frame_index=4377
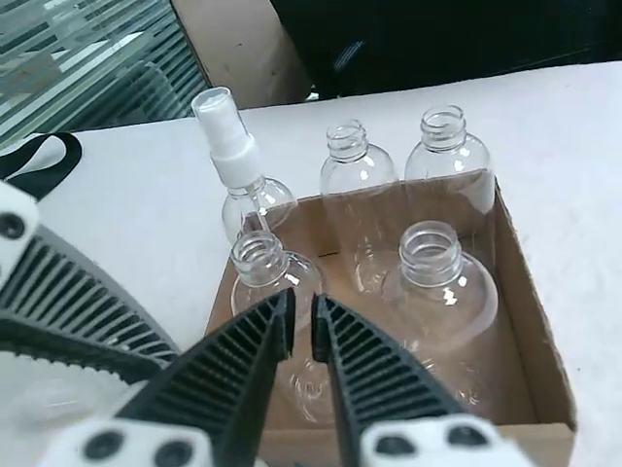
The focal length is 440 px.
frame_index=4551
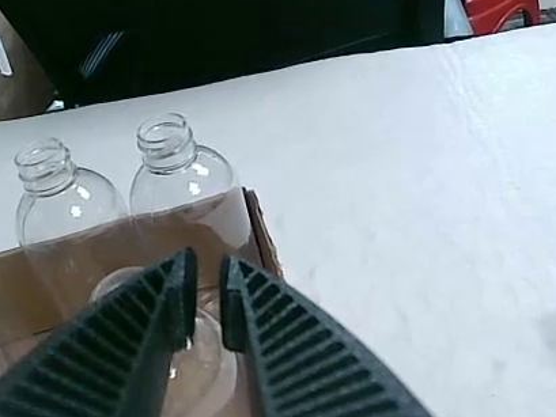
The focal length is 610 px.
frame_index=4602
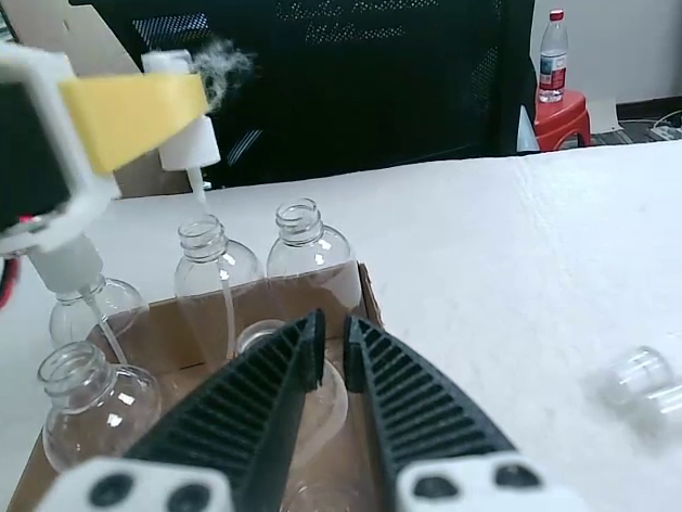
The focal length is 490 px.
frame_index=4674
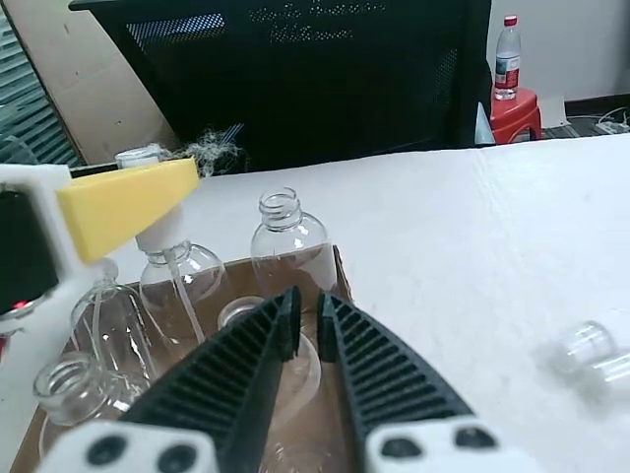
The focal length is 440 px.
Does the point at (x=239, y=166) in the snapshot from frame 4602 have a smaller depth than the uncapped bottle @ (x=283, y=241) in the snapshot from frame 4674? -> No.
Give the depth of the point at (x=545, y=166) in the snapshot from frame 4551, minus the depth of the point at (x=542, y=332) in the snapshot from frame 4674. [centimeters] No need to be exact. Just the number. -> 8
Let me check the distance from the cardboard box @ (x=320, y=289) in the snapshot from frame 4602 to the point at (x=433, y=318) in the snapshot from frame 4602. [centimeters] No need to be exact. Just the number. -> 12
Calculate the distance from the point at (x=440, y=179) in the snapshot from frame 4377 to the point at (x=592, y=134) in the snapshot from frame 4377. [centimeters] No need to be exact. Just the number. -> 23
